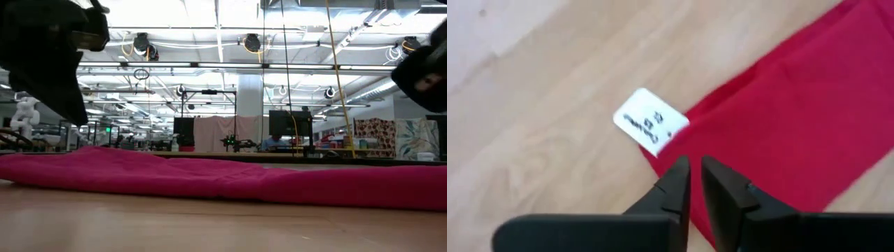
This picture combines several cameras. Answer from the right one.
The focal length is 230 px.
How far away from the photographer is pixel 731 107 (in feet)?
0.621

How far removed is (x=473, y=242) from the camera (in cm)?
15.6

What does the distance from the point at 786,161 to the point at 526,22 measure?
9.65 inches

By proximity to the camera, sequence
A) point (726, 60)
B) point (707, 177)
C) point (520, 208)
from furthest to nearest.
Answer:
1. point (726, 60)
2. point (520, 208)
3. point (707, 177)

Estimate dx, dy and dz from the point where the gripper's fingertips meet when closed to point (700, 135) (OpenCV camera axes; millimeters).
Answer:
(12, -13, 73)

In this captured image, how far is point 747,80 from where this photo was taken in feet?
0.643

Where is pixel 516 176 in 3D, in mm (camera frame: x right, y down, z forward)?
(-115, 36, 166)

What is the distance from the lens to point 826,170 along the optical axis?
18.9 centimetres

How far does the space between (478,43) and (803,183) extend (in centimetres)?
28.6

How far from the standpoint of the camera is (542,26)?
0.188 m

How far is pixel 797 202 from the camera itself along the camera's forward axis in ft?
0.594

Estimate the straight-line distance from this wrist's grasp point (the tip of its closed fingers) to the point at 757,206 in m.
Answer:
0.052

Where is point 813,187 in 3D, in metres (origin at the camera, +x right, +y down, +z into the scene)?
(0.116, 0.049, 0.185)

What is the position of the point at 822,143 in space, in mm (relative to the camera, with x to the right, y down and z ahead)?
(129, 13, 192)

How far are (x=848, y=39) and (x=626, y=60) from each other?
208 mm

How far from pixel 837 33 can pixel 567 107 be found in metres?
0.252

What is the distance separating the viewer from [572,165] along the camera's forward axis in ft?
0.561

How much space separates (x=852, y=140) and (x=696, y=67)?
151 mm

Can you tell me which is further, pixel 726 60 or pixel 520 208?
pixel 726 60

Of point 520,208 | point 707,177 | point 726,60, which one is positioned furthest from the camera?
point 726,60

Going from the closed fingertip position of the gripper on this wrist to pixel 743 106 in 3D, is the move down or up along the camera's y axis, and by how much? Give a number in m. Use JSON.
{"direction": "up", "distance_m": 0.037}

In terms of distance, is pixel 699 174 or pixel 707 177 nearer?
pixel 707 177

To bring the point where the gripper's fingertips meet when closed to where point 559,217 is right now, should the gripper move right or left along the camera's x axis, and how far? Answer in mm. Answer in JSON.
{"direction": "left", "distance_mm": 28}

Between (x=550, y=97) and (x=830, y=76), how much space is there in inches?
9.55

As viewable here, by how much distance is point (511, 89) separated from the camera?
0.578 ft

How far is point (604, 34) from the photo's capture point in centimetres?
19.2
